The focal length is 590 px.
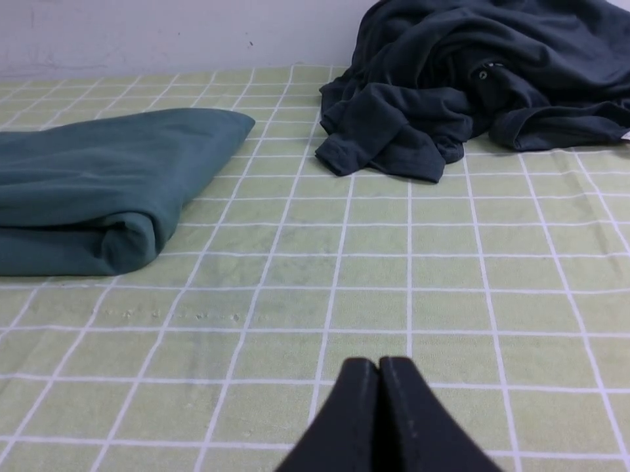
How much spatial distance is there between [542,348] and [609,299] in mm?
65

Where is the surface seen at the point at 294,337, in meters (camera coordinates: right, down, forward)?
(-0.011, 0.058, 0.340)

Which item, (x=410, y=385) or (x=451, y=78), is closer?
(x=410, y=385)

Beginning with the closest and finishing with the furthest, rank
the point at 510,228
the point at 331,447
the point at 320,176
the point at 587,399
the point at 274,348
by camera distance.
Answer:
1. the point at 331,447
2. the point at 587,399
3. the point at 274,348
4. the point at 510,228
5. the point at 320,176

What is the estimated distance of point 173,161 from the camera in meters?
0.459

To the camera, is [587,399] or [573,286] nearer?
[587,399]

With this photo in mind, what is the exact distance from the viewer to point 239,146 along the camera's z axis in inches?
21.87

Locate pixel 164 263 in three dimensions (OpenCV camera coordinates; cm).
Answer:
(-10.3, 1.9, 41.7)

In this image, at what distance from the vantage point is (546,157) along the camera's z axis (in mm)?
504

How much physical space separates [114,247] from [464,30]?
0.336 meters

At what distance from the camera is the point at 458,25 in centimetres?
50.8

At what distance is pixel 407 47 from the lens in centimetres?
52.7

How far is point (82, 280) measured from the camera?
0.409m

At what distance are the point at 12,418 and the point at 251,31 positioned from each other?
56.9cm

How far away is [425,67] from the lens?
0.537 metres

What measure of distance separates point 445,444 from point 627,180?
0.448 meters

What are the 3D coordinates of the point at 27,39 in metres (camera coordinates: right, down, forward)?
(-0.359, -0.247, 0.783)

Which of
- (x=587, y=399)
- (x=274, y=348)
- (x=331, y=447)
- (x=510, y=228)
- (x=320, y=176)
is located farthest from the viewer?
(x=320, y=176)

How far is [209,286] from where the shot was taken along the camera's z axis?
0.391 meters

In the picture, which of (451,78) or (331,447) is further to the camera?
(451,78)

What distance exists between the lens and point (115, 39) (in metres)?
0.775

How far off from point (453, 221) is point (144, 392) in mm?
241

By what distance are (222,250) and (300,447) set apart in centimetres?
35.0
